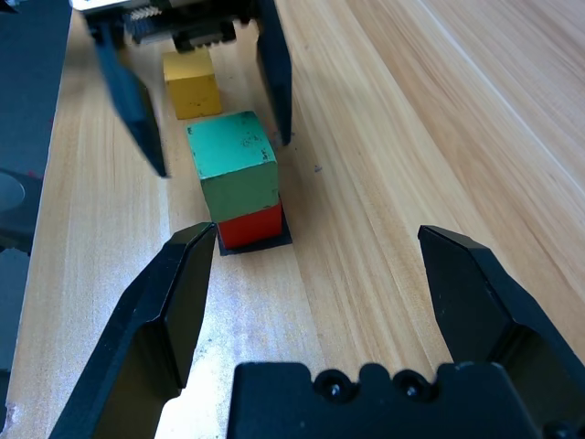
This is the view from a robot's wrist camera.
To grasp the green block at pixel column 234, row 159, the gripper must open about 37 millimetres.
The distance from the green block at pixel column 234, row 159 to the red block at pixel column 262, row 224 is 58 millimetres.
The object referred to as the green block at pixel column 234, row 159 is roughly 53 millimetres long.
